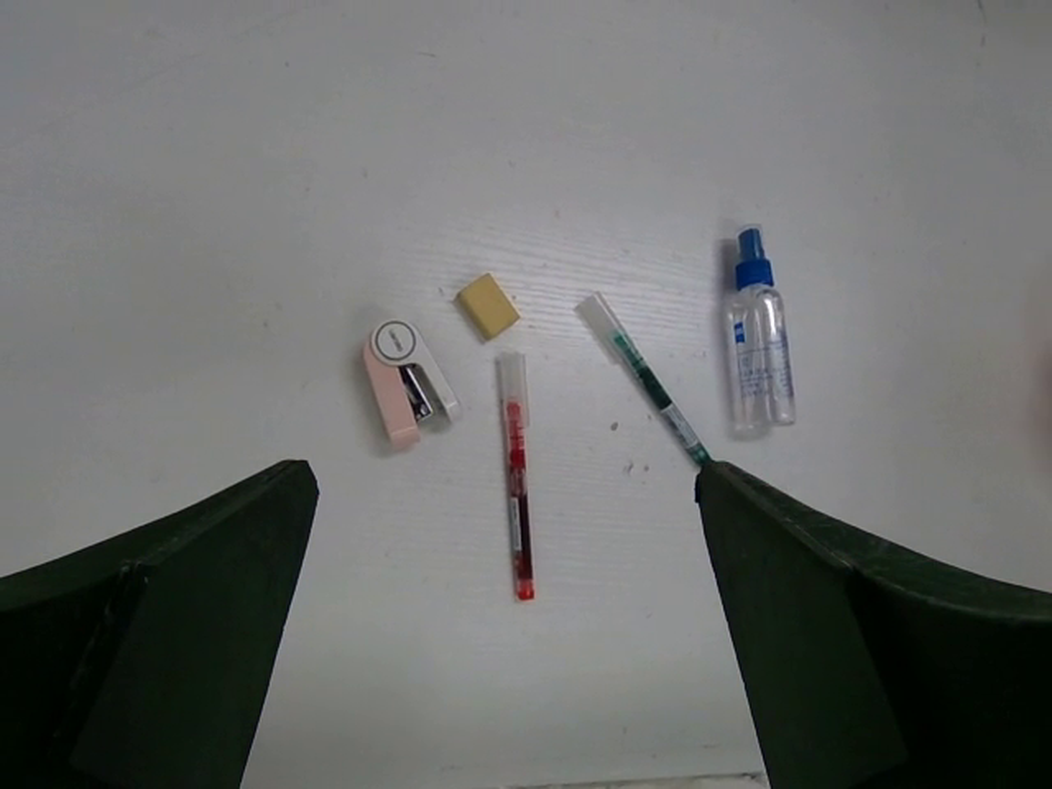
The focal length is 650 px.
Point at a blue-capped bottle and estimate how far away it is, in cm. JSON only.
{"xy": [756, 344], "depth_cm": 40.2}
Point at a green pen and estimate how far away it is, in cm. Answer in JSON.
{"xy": [645, 378], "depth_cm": 39.5}
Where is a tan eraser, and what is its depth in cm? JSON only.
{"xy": [489, 306], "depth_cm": 36.7}
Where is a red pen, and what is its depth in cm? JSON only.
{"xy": [518, 495], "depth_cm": 36.6}
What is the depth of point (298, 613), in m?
0.333
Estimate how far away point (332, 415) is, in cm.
34.8
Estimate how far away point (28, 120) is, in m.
0.324
